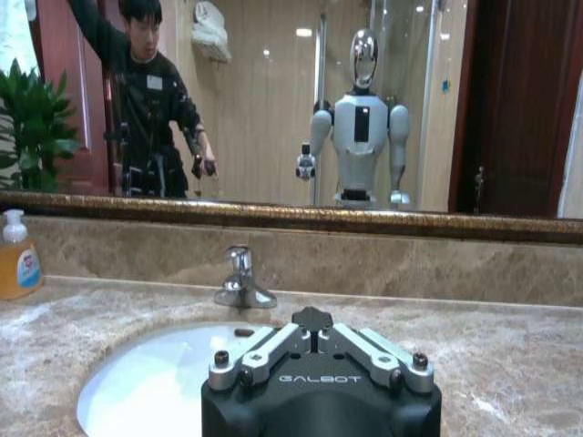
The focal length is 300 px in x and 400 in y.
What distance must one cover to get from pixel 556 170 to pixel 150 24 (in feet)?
5.380

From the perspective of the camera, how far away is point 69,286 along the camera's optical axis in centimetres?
67.6

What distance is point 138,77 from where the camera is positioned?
113.4 cm

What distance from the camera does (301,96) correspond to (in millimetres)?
2165

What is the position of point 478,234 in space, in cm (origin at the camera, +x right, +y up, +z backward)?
(43.8, -2.1, -71.5)

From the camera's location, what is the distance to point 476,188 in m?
1.707

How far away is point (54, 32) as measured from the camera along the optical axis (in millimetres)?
1250

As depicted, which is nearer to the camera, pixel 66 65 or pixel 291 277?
pixel 291 277

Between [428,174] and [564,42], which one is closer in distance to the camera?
[564,42]

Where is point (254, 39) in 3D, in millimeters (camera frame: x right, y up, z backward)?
(-282, 953, -2081)

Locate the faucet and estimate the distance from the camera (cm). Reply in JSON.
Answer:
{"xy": [240, 282], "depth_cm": 65.2}

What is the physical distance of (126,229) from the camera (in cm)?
69.6

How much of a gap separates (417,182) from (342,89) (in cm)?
72.7

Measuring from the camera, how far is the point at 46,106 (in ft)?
2.641

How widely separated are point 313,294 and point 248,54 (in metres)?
1.726

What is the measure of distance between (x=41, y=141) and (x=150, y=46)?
1.673 feet

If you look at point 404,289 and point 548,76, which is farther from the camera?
point 548,76

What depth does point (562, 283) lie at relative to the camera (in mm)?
756
